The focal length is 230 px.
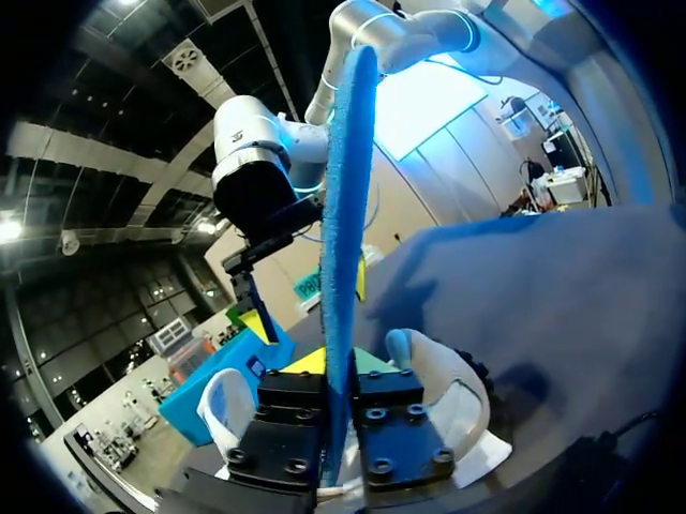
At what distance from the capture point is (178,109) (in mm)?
3495

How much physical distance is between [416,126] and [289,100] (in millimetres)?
5411

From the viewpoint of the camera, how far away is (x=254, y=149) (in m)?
0.166

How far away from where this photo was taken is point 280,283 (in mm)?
2507

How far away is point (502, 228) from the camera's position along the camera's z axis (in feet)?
1.261

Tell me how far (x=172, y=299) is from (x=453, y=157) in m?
9.146

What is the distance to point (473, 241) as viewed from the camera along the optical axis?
1.469 ft

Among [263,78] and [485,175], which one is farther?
[263,78]

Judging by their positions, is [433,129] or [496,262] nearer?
[496,262]

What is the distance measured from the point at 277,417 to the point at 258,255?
181 millimetres

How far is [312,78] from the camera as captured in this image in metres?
4.417

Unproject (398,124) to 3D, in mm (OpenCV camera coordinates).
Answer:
(477, -1152, 1601)

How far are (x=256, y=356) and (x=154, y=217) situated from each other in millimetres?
7888

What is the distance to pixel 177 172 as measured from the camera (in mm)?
4801

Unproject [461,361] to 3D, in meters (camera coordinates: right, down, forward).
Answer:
(0.067, 0.055, 0.104)

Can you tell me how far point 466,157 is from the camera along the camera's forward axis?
6.432 feet

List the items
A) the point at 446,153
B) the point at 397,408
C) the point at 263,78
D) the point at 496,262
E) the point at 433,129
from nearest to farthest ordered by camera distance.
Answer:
the point at 397,408
the point at 496,262
the point at 433,129
the point at 446,153
the point at 263,78

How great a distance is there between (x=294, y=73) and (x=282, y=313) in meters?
5.749

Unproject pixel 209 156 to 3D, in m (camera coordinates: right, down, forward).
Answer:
(-3.903, -3.139, 5.379)

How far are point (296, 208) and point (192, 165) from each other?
712.2cm

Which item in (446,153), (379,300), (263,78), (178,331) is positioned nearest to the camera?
(379,300)

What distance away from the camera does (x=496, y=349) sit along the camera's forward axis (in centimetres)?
17.8

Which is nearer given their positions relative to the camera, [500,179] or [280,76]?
[500,179]
